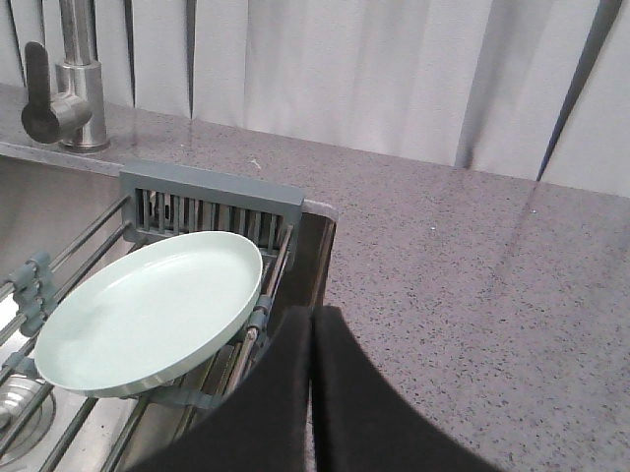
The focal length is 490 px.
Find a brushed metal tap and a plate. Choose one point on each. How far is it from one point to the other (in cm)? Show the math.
Brushed metal tap: pixel (69, 117), depth: about 49.1 cm
Plate: pixel (152, 315), depth: about 41.0 cm
Gap across the image: about 21.4 cm
Depth gap = 49.1 - 41.0 = 8.1 cm
Straight-line distance = sqrt(gap across the image^2 + depth gap^2) = sqrt(21.4^2 + 8.1^2) = 22.9 cm
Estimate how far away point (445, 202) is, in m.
0.562
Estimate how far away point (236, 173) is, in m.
0.552
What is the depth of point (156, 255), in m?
0.467
